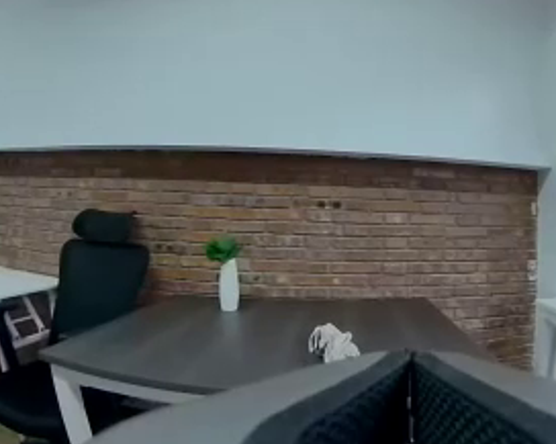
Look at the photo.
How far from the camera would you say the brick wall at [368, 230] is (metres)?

approximately 1.4 m

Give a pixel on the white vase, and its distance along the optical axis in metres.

[227, 283], 1.3 m

